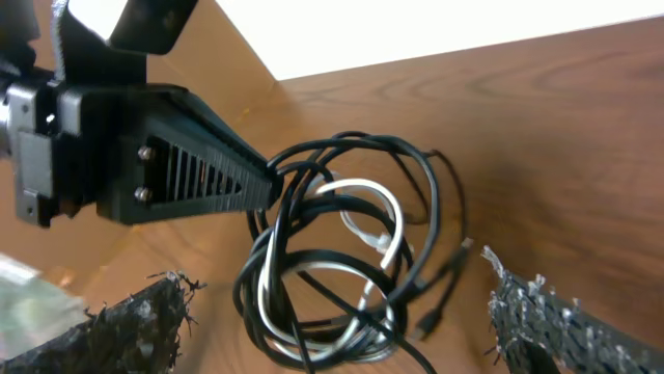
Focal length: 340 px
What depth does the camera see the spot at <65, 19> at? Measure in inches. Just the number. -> 5.5
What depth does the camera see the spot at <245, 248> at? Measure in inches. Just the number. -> 22.1
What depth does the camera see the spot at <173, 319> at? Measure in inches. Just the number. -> 3.6
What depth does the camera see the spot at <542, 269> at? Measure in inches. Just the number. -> 11.4
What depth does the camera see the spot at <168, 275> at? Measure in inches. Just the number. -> 25.4
